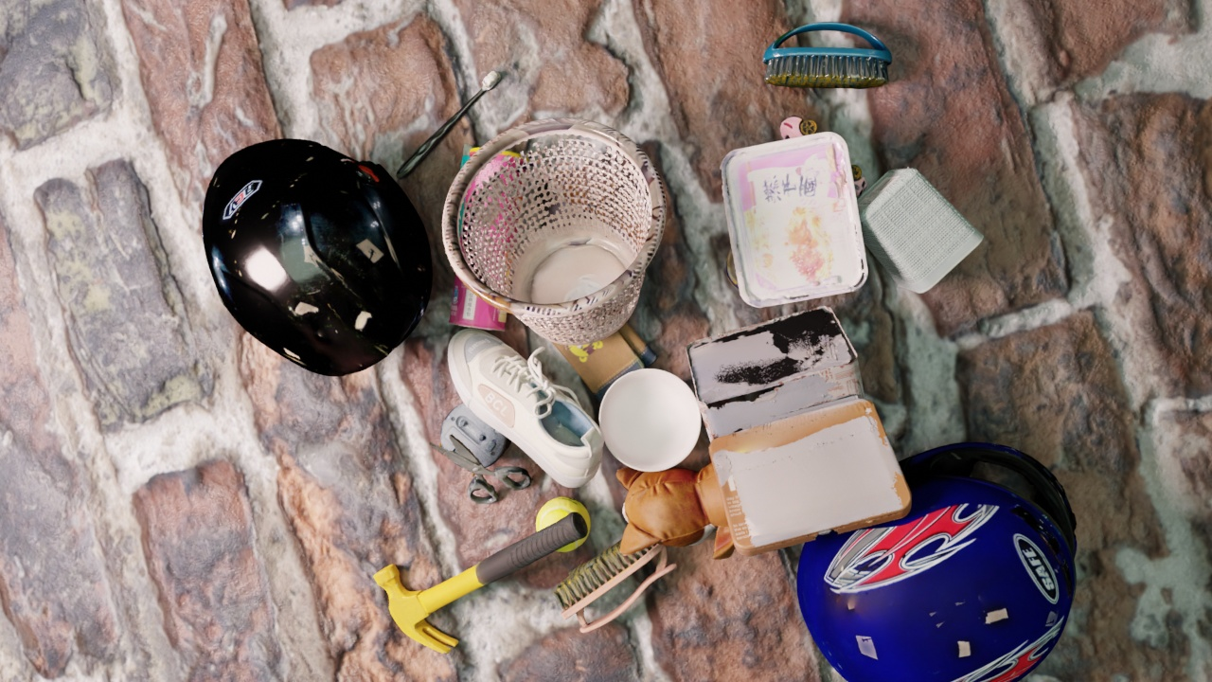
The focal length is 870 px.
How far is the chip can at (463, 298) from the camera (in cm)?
104.2
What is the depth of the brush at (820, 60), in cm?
99.0
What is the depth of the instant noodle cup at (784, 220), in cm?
95.1
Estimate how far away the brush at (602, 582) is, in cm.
104.2
